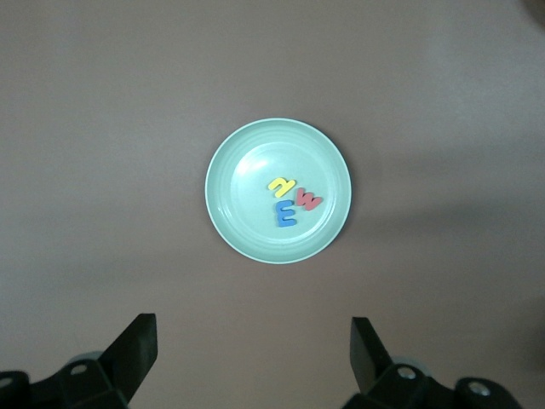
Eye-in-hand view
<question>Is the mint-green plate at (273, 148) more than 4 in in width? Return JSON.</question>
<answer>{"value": true}</answer>
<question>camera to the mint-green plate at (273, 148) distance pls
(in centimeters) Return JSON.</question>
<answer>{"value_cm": 46.3}</answer>
